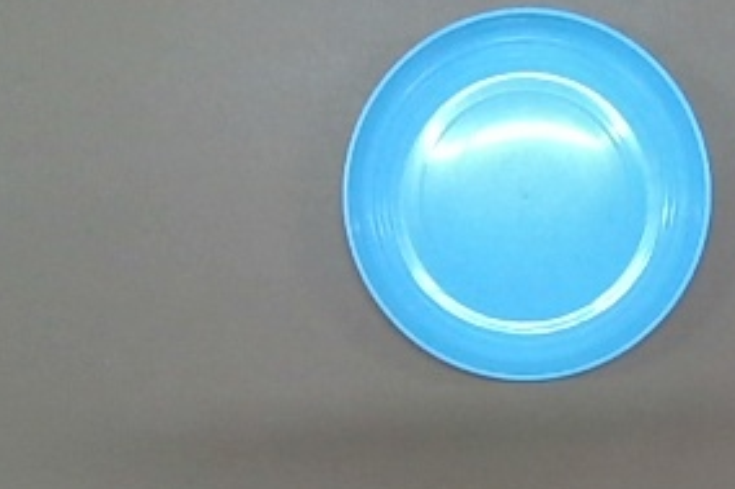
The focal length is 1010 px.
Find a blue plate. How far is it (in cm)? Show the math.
Location: (529, 172)
Edge pixels: (527, 9), (527, 379)
Size in pixels = 379 - 9 = 370 px
Physical size ≈ 19.8 cm
Depth = focal length * physical size / size in pixels = 1010 * 19.8 / 370 = 54.0 cm
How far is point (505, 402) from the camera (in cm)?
57.8
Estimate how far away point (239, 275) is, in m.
0.56
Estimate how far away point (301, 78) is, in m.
0.55
